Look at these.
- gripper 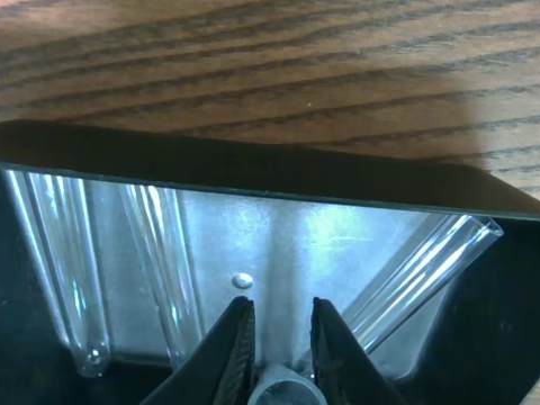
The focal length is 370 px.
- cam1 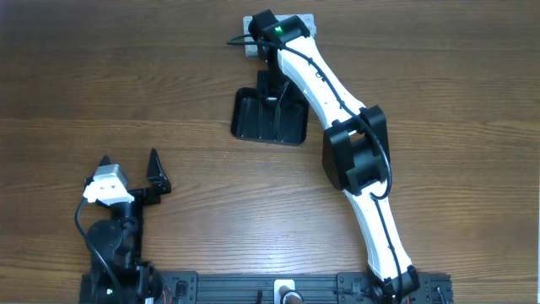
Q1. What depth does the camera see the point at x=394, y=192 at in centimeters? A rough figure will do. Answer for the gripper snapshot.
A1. 8 cm

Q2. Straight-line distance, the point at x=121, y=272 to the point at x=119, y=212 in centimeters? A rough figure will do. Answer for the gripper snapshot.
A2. 3 cm

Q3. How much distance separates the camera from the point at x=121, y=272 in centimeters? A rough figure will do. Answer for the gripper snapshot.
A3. 15 cm

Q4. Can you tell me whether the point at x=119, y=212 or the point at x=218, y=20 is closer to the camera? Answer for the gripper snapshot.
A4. the point at x=218, y=20

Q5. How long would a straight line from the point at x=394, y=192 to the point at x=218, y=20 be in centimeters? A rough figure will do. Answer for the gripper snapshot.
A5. 7 cm

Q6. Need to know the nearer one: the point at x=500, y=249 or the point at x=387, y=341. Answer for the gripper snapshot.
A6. the point at x=500, y=249

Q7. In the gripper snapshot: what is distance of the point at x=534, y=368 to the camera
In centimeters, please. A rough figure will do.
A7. 10 cm

